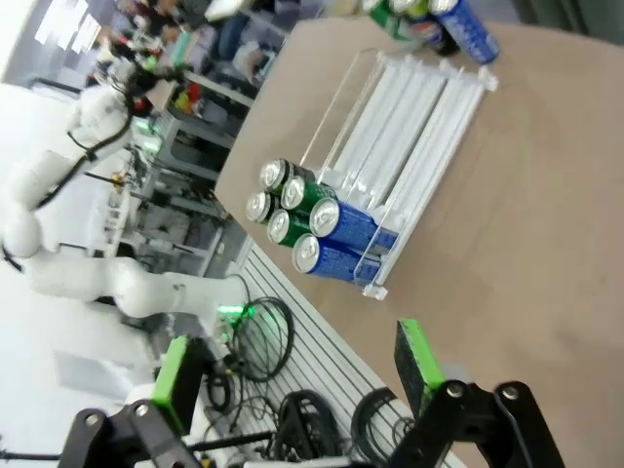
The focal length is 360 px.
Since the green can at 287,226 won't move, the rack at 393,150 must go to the left in the image to meet it.
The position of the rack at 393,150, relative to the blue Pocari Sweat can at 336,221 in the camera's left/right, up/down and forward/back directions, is 0.103 m right, 0.125 m up and 0.128 m forward.
